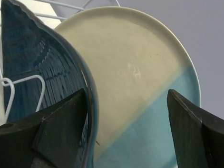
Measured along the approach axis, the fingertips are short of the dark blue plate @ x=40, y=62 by 1.0 in.
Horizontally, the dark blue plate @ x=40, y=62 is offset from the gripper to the left.
